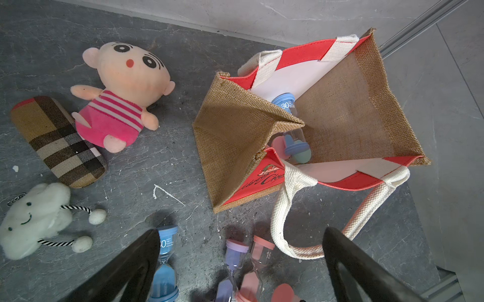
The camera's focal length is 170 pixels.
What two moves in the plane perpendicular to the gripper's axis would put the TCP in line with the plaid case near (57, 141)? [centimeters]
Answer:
In the gripper's own frame, pointing the fingers straight at the plaid case near (57, 141) calls for a shift of 28.7 cm left and 2.6 cm down.
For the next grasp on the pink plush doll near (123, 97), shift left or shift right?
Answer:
Left for the pink plush doll near (123, 97).
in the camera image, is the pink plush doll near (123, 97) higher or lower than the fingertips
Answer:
The pink plush doll near (123, 97) is higher in the camera image.
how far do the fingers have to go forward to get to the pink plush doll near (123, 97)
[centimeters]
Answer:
The pink plush doll near (123, 97) is 22.2 cm ahead.
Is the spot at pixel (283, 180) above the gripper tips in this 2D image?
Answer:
Yes.
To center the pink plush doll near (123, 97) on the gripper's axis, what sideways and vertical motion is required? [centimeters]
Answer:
The alignment correction needed for the pink plush doll near (123, 97) in the gripper frame is 19.6 cm left and 2.7 cm up.
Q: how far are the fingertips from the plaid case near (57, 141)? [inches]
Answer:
About 13.3 in straight-line.
